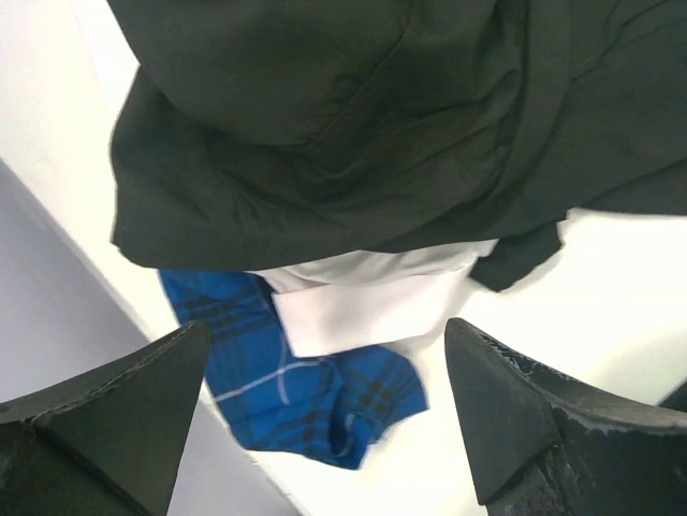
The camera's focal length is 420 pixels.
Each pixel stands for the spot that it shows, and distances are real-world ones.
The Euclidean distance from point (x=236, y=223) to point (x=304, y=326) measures 4in.
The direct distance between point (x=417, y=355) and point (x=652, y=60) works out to 9in.
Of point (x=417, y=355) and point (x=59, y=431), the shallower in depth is point (x=59, y=431).
